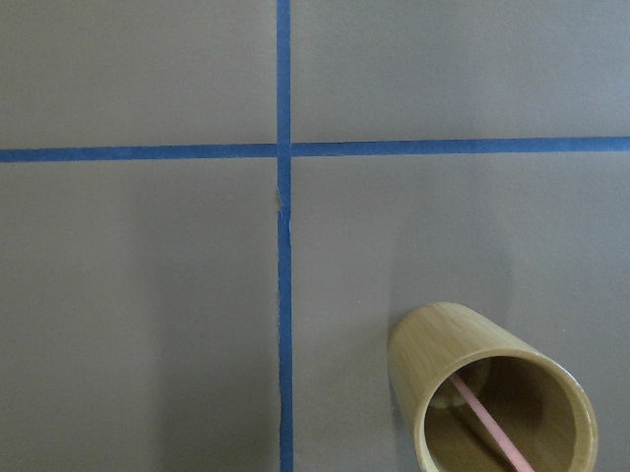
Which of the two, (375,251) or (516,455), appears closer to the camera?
(516,455)

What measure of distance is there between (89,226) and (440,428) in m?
0.292

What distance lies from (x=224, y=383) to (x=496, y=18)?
33.6 cm

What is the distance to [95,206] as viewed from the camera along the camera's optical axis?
34.5 centimetres

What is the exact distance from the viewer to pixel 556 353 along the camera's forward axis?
0.334 metres

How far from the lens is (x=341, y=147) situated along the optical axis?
1.104 feet

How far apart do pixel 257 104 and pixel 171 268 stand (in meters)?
0.139

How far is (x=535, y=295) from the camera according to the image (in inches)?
13.13

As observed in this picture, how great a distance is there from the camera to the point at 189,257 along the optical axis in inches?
13.52

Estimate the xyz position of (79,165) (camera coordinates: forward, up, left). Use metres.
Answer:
(0.345, 0.052, 0.180)

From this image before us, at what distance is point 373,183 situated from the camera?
33.6cm

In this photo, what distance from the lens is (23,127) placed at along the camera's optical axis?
1.134 ft

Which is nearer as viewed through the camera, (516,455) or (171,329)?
(516,455)

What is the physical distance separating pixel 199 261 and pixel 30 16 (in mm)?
227

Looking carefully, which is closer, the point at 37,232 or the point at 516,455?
the point at 516,455

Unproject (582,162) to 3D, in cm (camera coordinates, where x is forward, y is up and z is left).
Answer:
(32.9, 5.2, -19.3)

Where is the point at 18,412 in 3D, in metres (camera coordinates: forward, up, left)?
(0.352, -0.139, 0.232)

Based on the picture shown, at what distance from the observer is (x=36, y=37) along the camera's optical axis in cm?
34.4

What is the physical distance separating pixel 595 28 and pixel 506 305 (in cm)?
21.0

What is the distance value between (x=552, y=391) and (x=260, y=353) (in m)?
0.197

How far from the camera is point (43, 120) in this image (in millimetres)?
345
